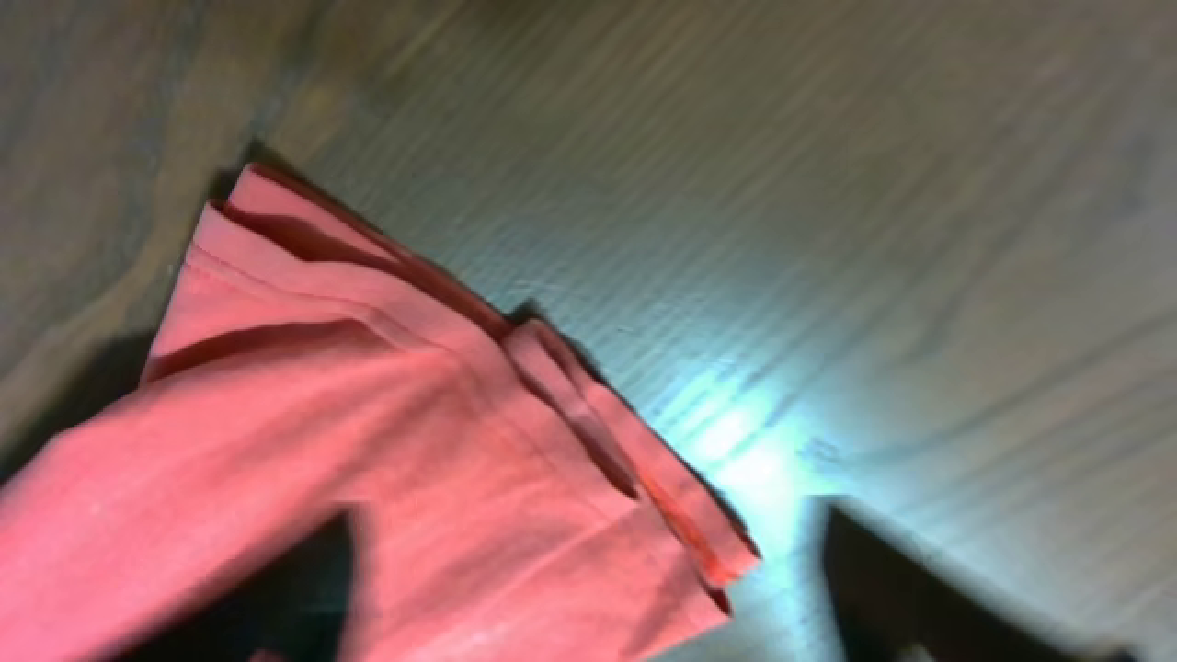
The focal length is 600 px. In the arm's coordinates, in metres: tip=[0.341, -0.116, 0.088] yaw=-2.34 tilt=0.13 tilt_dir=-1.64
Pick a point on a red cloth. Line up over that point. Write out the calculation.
Red cloth: pixel (350, 392)
Spot straight below the gripper: (554, 332)
Offset right in the image ≈ -0.065 m
Offset up in the image ≈ -0.019 m
Image right, in the arm's axes = (cos(yaw), sin(yaw)) = (cos(-2.34), sin(-2.34)) = (-0.696, -0.718)
Image up, in the arm's axes = (-sin(yaw), cos(yaw)) = (0.718, -0.696)
Move = offset right * image right + offset up * image up = -0.065 * (-0.696, -0.718) + (-0.019) * (0.718, -0.696) = (0.032, 0.060) m
Target = tip + move = (0.341, -0.116) + (0.032, 0.060) = (0.373, -0.056) m
Length of the move = sqrt(0.032^2 + 0.060^2) = 0.068 m
Lined up to begin with (within 0.02 m)? 0.068 >= 0.02, so no
